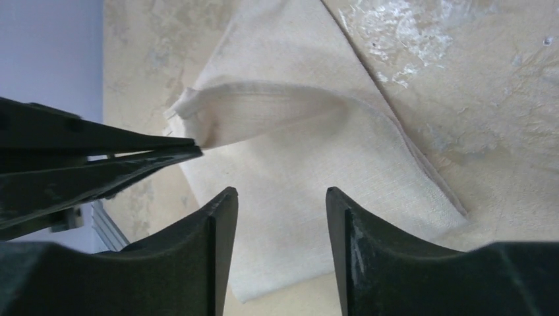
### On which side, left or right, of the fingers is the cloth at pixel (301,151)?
right

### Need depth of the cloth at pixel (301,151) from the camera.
25.2cm

